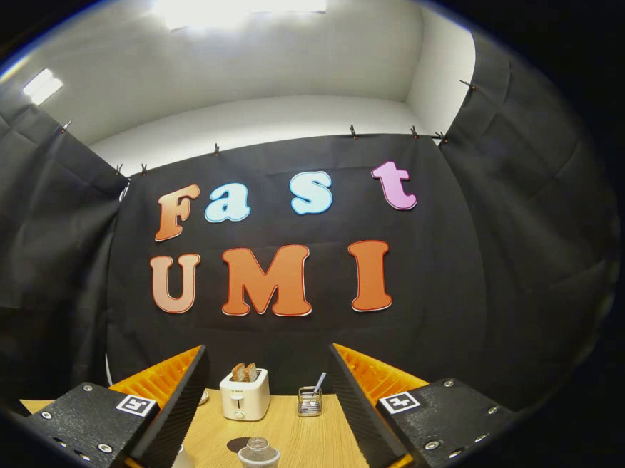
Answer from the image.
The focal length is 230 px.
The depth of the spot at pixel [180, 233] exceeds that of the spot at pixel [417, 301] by 150 millimetres.
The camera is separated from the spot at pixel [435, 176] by 971 millimetres.
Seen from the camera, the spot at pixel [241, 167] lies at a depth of 1034 millimetres.
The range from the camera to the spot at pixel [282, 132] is 1680 millimetres.
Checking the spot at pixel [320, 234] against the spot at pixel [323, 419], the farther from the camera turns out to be the spot at pixel [320, 234].
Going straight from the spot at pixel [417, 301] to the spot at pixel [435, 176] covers 655 millimetres.
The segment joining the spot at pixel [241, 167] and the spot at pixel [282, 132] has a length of 862 millimetres.
